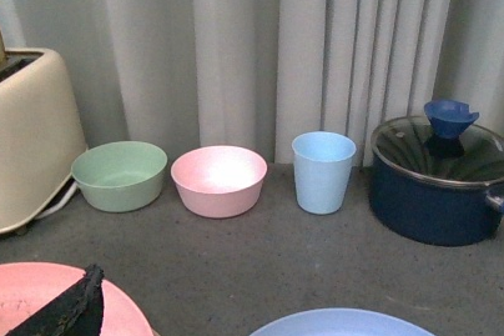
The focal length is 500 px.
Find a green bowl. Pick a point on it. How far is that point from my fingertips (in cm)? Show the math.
Where the fingertips would meet: at (304, 290), depth ≈ 10.0 cm
Green bowl: at (119, 175), depth ≈ 67.7 cm
Ahead = object depth - fingertip depth = 67.7 - 10.0 = 57.7 cm
Right of the fingertips ≈ -20.7 cm
Down from the fingertips ≈ -2.7 cm
Straight-line distance = √(ahead² + right² + down²) = √(57.7² + (-20.7)² + (-2.7)²) = 61.4 cm
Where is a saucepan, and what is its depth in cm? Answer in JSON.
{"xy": [445, 171], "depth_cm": 53.0}
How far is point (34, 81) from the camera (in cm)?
57.4
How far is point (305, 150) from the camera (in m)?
0.63
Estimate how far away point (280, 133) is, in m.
0.71
